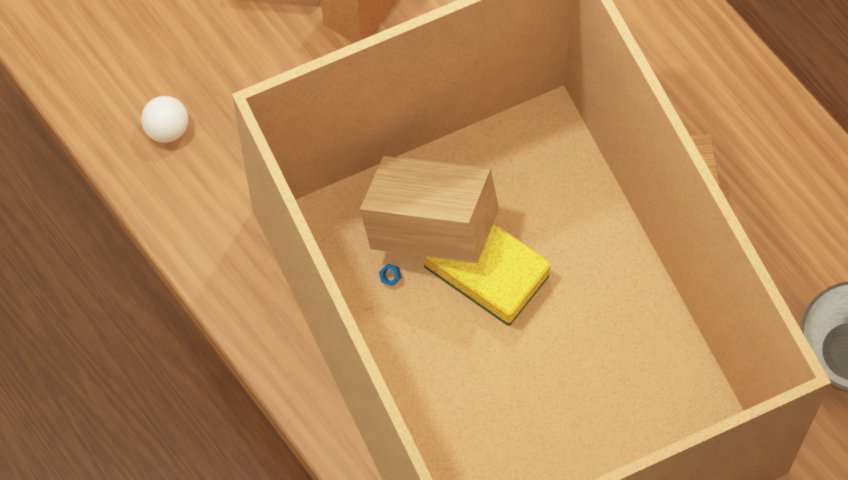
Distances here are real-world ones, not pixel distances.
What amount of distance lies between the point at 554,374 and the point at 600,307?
7.1 centimetres

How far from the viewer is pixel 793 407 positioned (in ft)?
5.565

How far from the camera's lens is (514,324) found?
193.2cm

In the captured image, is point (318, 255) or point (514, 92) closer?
point (318, 255)

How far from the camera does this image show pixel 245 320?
193.7cm

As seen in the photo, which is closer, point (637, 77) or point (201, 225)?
point (637, 77)

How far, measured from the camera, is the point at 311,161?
1.925 m

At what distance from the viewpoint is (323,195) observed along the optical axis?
1.979 m

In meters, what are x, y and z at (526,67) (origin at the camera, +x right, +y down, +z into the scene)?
(0.086, -0.145, 1.952)

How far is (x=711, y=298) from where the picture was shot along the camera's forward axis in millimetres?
1856

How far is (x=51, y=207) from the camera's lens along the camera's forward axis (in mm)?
2889

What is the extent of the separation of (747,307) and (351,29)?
460mm

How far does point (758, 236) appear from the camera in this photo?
1.966 meters

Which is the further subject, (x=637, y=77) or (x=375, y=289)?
(x=375, y=289)

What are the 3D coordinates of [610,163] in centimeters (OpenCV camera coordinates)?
(15.9, -6.5, 197.9)

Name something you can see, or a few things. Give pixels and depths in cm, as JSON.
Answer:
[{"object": "nut", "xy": [385, 278], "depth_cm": 194.2}, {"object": "ball", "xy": [164, 119], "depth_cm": 196.9}]

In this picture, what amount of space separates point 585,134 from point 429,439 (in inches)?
12.08

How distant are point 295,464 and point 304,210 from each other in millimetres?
837
